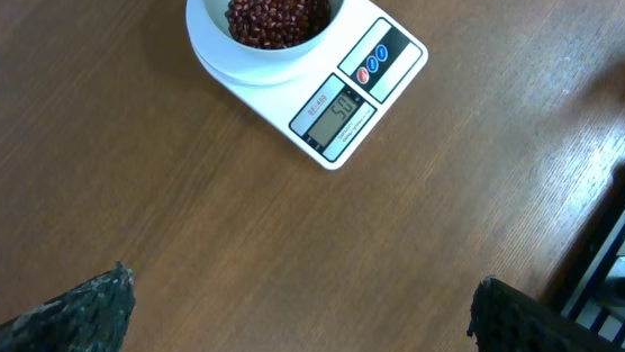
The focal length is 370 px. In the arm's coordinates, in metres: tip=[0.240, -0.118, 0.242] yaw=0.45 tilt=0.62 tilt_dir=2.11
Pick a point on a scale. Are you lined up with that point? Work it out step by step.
Scale: at (322, 96)
Going straight down, the gripper lands at: (323, 245)
Gap right in the picture ~ -0.002 m
Gap up in the picture ~ 0.138 m
Picture right, in the arm's axes = (cos(yaw), sin(yaw)) = (cos(0.45), sin(0.45)) = (0.900, 0.435)
Picture up, in the arm's axes = (-sin(yaw), cos(yaw)) = (-0.435, 0.900)
Move = gap right * picture right + gap up * picture up = -0.002 * (0.900, 0.435) + 0.138 * (-0.435, 0.900) = (-0.062, 0.123) m
Target = tip + move = (0.240, -0.118) + (-0.062, 0.123) = (0.178, 0.005) m
Distance to move = sqrt((-0.062)**2 + 0.123**2) = 0.138 m
Lined up (within 0.02 m)? 0.138 >= 0.02, so no
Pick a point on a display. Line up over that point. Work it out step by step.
Display: at (342, 109)
Going straight down, the gripper lands at: (323, 245)
Gap right in the picture ~ 0.018 m
Gap up in the picture ~ 0.126 m
Picture right, in the arm's axes = (cos(yaw), sin(yaw)) = (cos(0.45), sin(0.45)) = (0.900, 0.435)
Picture up, in the arm's axes = (-sin(yaw), cos(yaw)) = (-0.435, 0.900)
Move = gap right * picture right + gap up * picture up = 0.018 * (0.900, 0.435) + 0.126 * (-0.435, 0.900) = (-0.039, 0.121) m
Target = tip + move = (0.240, -0.118) + (-0.039, 0.121) = (0.201, 0.003) m
Distance to move = sqrt((-0.039)**2 + 0.121**2) = 0.127 m
Already lined up (within 0.02 m)? 0.127 >= 0.02, so no
